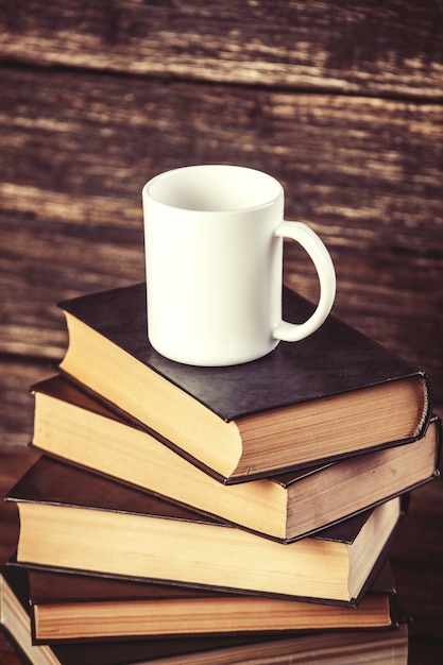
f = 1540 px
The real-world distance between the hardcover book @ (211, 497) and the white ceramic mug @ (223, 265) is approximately 5 inches.
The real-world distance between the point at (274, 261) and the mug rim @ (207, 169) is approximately 3 inches.
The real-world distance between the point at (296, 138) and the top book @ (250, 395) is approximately 12 inches.
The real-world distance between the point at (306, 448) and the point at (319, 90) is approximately 12 inches.
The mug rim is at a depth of 36 inches.
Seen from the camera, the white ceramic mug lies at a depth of 34 inches.
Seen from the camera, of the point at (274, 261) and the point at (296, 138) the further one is the point at (296, 138).
